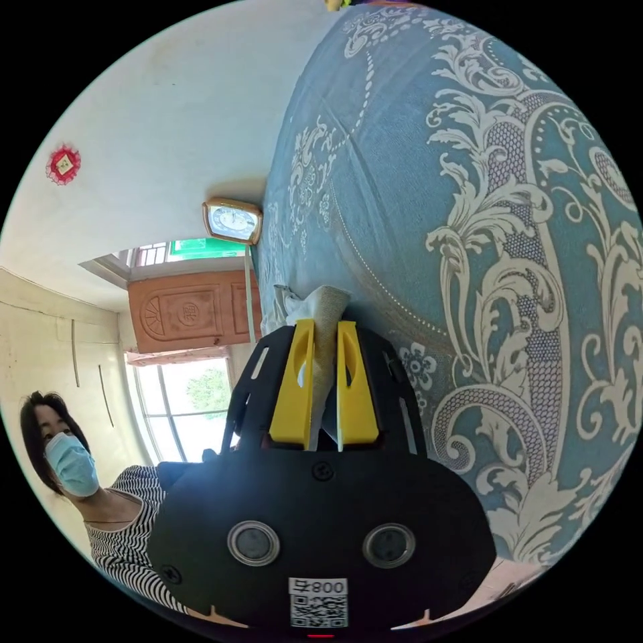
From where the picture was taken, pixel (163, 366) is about 2.96 m away.
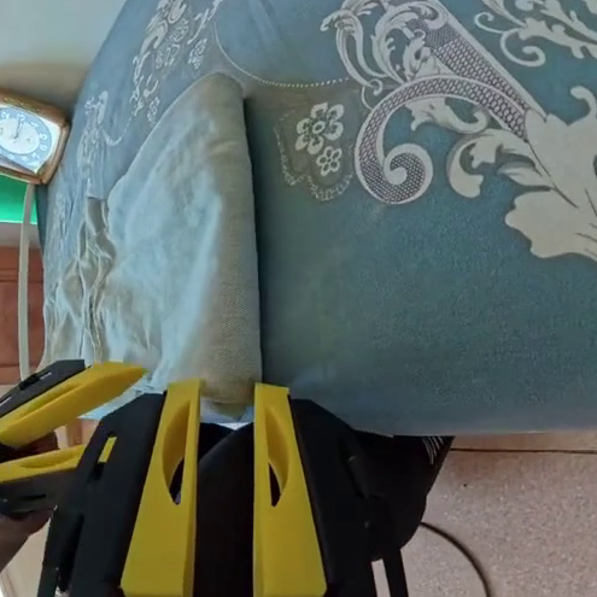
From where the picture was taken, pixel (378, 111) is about 0.21 m away.
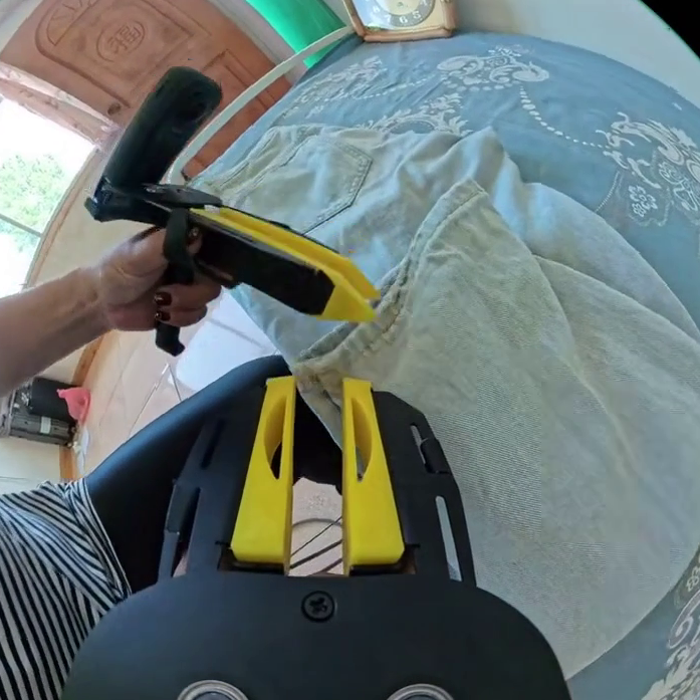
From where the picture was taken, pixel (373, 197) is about 0.35 m away.
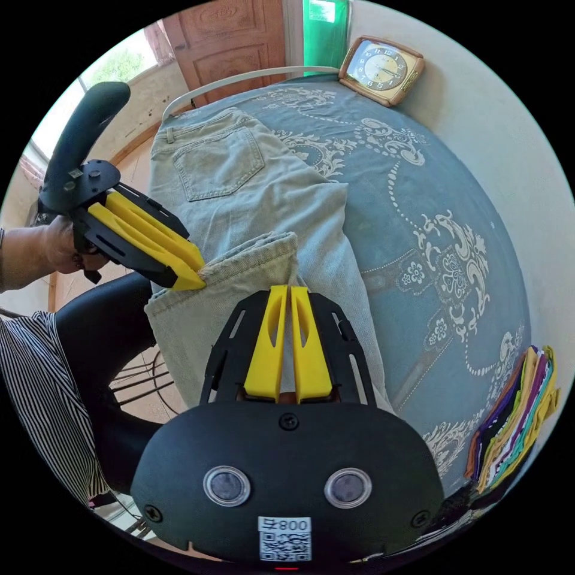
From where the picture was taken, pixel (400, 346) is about 0.26 m away.
